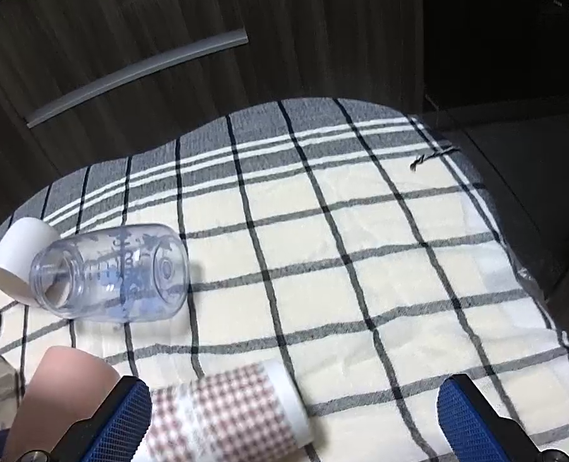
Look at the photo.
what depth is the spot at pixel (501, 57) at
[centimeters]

I'd say 52.9 cm.

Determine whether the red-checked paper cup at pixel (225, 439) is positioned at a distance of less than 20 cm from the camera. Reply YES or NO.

YES

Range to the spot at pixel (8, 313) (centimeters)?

Its depth is about 31.4 cm.

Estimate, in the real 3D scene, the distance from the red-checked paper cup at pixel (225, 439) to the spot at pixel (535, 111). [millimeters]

Just about 600 mm.

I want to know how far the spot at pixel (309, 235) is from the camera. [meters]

Its depth is about 0.298 m.

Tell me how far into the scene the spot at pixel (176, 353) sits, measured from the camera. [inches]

It's roughly 10.0 in from the lens.

